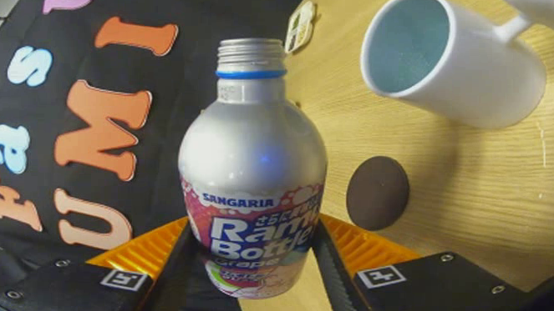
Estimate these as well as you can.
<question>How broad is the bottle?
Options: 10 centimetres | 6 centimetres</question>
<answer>6 centimetres</answer>
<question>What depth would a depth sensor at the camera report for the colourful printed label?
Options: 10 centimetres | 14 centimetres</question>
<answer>10 centimetres</answer>
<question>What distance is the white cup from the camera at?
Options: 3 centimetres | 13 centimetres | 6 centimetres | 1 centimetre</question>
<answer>6 centimetres</answer>
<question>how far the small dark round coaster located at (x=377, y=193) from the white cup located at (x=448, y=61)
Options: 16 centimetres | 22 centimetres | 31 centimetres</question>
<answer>16 centimetres</answer>
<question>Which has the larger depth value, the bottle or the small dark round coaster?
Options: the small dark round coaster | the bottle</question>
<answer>the small dark round coaster</answer>
